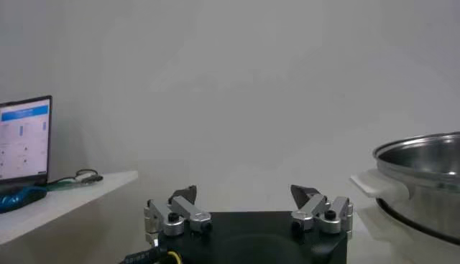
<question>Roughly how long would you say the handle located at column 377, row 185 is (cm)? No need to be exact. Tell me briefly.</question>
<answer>I'd put the handle located at column 377, row 185 at 7 centimeters.</answer>
